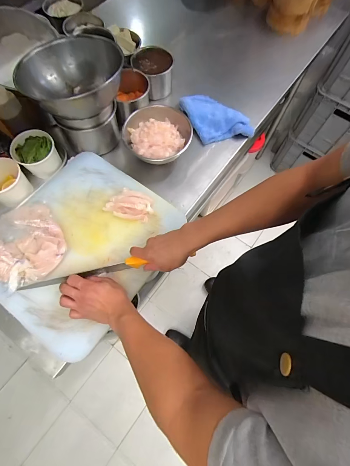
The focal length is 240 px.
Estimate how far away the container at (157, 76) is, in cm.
70.9
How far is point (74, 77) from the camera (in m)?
0.485
